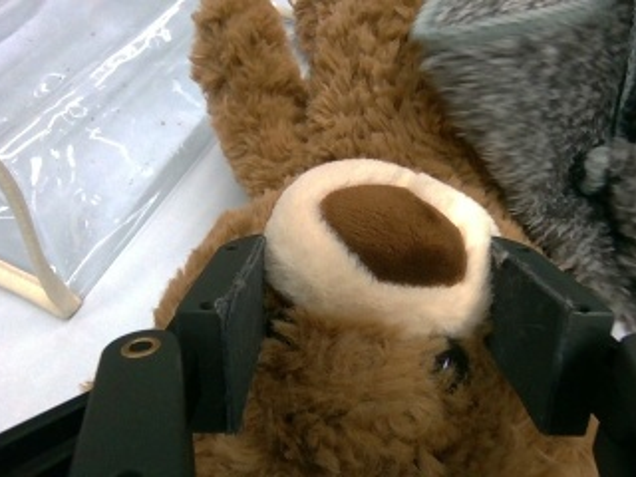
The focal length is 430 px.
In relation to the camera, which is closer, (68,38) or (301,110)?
(301,110)

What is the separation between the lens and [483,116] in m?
0.132

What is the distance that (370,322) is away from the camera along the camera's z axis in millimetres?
93

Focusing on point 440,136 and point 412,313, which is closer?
point 412,313

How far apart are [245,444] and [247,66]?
0.436ft

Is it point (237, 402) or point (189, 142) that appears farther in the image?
point (189, 142)

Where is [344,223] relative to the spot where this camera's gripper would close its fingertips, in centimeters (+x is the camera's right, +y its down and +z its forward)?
(-0.8, -1.1, -1.5)

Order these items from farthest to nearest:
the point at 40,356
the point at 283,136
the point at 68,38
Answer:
the point at 68,38 → the point at 40,356 → the point at 283,136

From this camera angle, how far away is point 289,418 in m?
0.090

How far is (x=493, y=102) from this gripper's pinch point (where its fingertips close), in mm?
65

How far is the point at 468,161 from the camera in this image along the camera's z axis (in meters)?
0.135

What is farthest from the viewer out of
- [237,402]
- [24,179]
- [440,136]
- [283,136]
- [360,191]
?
[24,179]

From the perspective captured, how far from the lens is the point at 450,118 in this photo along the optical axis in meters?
0.132

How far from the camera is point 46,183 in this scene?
0.240 metres

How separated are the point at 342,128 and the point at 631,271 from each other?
105mm

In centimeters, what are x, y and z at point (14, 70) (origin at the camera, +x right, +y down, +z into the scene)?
(-19.5, -10.8, 28.3)

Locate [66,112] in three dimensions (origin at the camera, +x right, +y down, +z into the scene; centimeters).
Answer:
(-15.2, -7.7, 26.6)

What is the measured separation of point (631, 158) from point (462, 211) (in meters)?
0.069

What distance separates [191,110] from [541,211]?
0.690 ft

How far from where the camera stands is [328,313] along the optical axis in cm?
9.4

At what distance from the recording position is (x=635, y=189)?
0.128m

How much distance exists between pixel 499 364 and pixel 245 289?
54 mm

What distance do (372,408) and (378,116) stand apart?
3.70 inches

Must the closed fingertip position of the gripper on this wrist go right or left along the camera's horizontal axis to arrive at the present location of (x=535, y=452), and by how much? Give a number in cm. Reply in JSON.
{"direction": "right", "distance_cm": 3.1}

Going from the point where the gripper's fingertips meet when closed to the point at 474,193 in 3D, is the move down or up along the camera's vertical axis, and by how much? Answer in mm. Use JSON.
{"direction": "up", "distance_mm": 21}

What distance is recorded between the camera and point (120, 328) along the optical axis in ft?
0.660

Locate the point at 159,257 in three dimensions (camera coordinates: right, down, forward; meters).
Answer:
(-0.079, 0.009, 0.219)
